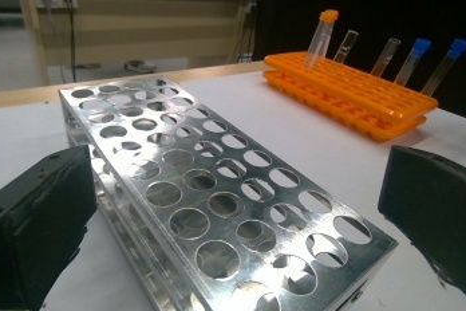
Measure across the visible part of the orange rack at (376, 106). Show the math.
True span ≈ 22.2 cm
Edges: (275, 70), (418, 124)
Span in the image = sqrt((418 - 275)^2 + (124 - 70)^2) = 153 px
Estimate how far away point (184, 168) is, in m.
0.171
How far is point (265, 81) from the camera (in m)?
0.541
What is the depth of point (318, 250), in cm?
13.3
